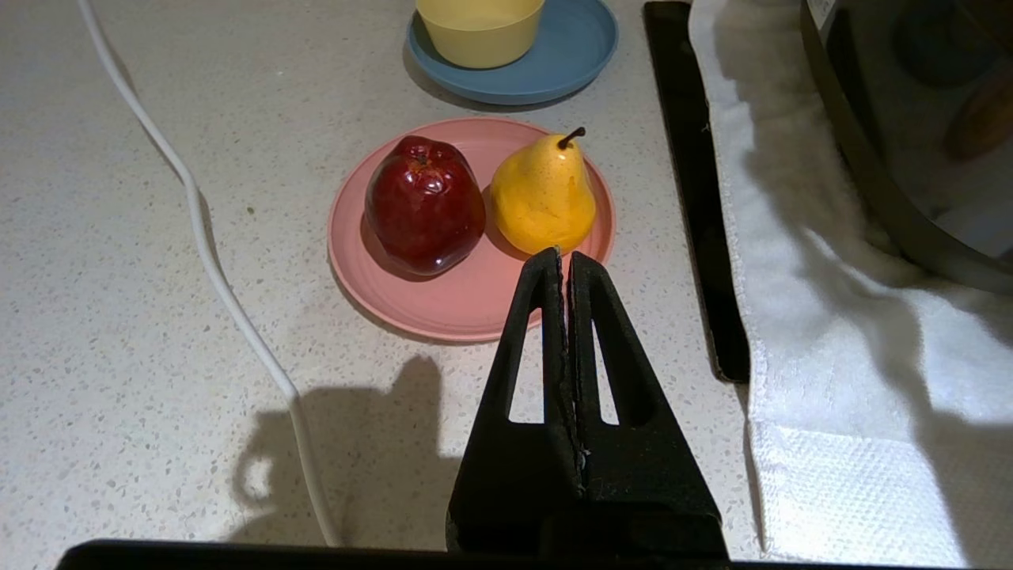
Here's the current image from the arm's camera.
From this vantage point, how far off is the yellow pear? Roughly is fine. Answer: Approximately 32 centimeters.
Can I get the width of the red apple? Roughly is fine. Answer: Approximately 8 centimeters.
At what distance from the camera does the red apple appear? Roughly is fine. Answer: Approximately 30 centimeters.
